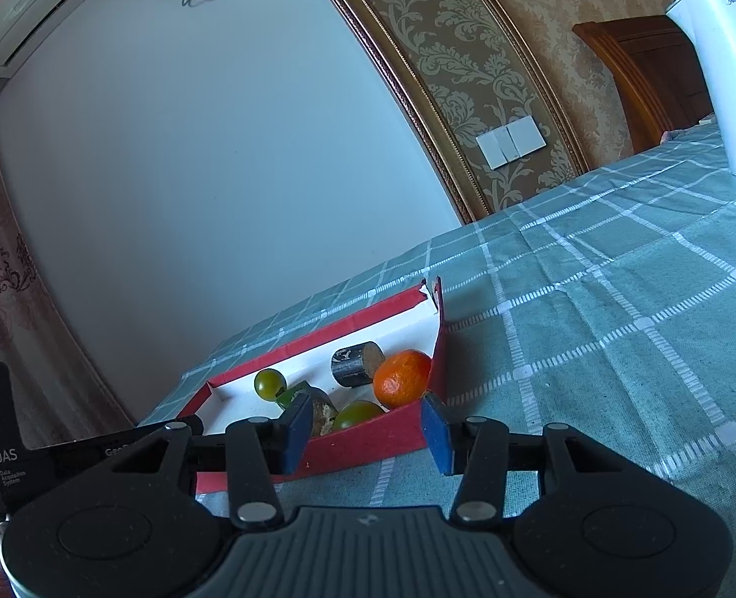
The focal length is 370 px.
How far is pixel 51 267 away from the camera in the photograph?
0.925m

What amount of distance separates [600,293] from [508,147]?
70.9cm

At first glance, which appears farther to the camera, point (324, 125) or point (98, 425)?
point (98, 425)

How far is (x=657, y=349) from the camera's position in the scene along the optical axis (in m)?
0.165

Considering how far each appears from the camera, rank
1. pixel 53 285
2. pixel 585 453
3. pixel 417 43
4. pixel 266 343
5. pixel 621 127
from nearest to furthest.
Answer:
pixel 585 453 < pixel 266 343 < pixel 417 43 < pixel 621 127 < pixel 53 285

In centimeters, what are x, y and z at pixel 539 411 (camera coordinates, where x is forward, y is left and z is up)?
(18.2, -9.3, -6.0)

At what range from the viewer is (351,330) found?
1.300 feet

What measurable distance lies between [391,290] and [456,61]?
0.654 m

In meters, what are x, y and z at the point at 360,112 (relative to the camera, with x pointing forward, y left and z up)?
(0.864, 0.018, 0.470)

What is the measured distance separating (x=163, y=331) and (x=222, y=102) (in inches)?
26.93

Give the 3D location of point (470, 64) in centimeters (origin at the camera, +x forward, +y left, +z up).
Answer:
(77.7, -25.3, 58.7)

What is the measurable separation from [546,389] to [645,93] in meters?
1.056

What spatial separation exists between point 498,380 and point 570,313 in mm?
82

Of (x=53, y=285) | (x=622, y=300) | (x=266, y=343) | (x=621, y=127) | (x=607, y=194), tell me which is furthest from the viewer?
(x=53, y=285)

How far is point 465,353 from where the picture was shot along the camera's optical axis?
0.925 feet

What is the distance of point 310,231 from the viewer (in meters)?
0.946

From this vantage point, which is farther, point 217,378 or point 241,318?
point 241,318

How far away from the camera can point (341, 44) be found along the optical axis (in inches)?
31.68

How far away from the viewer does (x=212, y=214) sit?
93.4 cm

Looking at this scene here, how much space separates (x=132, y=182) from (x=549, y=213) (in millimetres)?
1057

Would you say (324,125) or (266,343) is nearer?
(266,343)

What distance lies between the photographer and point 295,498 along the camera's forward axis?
217mm

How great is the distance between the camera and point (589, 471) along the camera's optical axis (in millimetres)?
67
